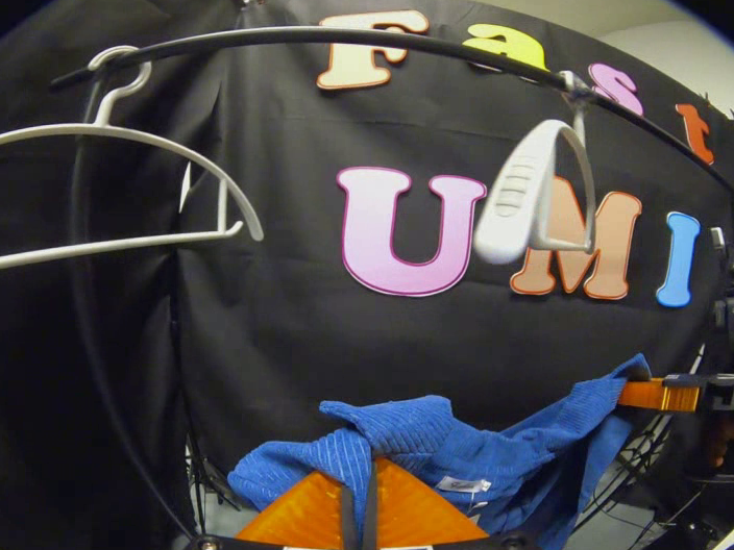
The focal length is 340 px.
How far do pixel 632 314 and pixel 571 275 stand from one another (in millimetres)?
237

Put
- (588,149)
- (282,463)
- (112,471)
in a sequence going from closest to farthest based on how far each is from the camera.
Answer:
(282,463), (112,471), (588,149)

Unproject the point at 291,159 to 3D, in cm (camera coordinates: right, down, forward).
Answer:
(-15.7, -28.2, 66.0)

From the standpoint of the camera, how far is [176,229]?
0.625 m

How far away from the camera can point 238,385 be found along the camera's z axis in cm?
67.4

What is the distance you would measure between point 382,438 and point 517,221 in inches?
4.19

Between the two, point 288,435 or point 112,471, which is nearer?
point 112,471

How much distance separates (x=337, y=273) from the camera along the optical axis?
669 mm

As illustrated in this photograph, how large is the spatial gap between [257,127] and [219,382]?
2.163ft

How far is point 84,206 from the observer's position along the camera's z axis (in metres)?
0.166

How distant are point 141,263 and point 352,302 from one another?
438mm

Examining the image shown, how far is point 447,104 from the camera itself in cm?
62.6

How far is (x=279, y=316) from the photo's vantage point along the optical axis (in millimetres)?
670

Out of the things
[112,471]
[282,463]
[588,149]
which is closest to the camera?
[282,463]

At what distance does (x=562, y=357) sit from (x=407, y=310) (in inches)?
15.74

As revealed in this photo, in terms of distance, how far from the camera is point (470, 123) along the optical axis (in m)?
0.629

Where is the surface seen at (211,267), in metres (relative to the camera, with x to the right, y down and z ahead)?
(-0.327, -0.026, 0.649)

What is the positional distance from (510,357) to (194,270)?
2.362 feet

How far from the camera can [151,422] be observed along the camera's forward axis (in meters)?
0.560

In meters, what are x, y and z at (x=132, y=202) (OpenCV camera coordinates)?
(-0.414, -0.162, 0.479)

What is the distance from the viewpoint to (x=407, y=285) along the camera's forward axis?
2.184 feet

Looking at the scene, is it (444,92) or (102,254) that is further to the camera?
(444,92)
